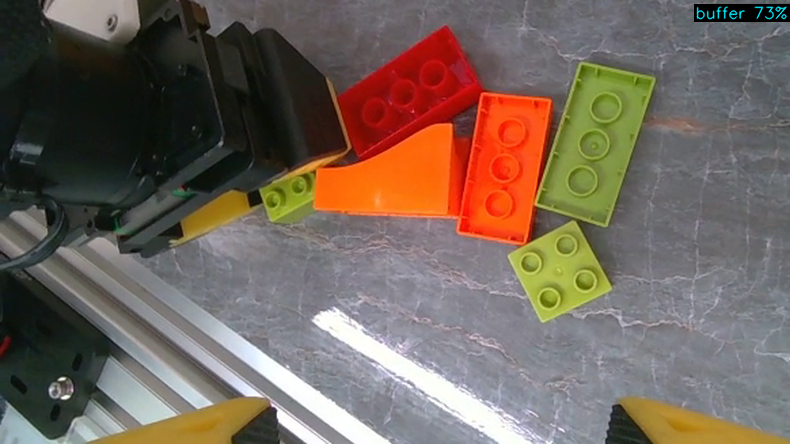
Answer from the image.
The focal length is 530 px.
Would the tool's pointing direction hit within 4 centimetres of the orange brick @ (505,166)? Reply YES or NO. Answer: YES
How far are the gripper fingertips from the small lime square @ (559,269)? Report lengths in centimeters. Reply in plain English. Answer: It's 13.2 centimetres.
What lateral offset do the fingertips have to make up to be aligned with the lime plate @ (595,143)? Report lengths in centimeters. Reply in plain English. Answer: Roughly 6.5 centimetres right for the lime plate @ (595,143).
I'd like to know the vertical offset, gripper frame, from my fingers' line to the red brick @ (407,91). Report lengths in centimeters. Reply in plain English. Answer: 2.0 centimetres up.
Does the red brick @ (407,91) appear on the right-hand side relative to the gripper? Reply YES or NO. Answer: NO
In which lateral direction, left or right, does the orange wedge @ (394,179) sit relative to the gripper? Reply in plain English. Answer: Should be left.
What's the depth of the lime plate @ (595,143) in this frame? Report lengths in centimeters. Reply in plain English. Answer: About 22.3 centimetres from the camera.
